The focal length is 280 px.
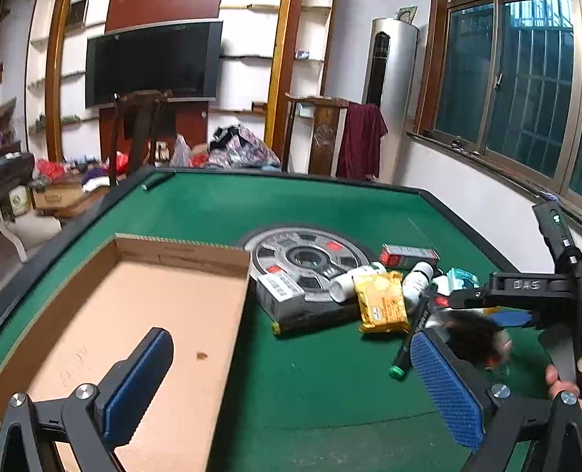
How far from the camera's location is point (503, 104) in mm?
1159

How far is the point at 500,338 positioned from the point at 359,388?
0.186m

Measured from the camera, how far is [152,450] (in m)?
0.146

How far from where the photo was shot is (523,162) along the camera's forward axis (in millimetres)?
1083

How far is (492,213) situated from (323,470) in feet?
4.862

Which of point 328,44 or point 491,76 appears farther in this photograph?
point 328,44

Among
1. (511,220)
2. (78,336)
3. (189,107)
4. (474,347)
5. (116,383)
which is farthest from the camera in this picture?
(189,107)

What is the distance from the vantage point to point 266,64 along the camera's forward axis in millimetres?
1961

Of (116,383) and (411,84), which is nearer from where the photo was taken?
(116,383)

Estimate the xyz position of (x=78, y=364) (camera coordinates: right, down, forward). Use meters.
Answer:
(-0.207, 0.121, 0.194)

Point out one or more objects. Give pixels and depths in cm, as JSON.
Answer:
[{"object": "shallow cardboard tray", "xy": [184, 255], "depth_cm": 34.7}, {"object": "green felt bench", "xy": [317, 214], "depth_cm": 57.3}, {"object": "round metal disc", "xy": [303, 258], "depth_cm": 41.7}]

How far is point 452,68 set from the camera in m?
1.530

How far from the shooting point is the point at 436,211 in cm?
69.4

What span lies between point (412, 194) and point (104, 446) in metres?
0.872

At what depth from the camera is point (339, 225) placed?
54.1cm

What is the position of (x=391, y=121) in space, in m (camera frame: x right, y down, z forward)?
(0.721, -0.834, 1.830)

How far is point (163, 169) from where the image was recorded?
0.732m

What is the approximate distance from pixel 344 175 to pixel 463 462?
51.95 inches
